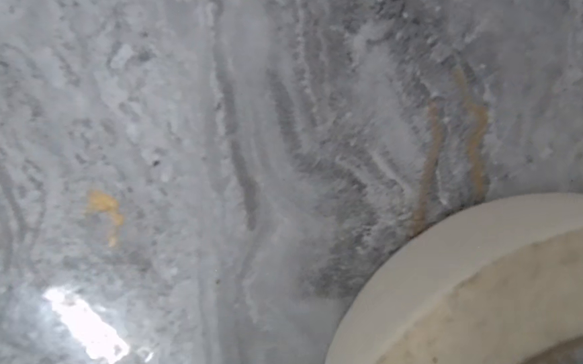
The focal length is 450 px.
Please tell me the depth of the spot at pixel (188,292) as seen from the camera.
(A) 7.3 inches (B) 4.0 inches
B

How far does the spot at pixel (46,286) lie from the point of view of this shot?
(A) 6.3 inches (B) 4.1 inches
B

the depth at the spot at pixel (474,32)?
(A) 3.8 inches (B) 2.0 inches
A

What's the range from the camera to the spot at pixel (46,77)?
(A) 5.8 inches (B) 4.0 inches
B

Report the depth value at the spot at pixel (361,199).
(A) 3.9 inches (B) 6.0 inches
A

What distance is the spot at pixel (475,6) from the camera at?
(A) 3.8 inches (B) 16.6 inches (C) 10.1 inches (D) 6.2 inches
A

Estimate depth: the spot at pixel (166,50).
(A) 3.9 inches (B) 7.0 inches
A

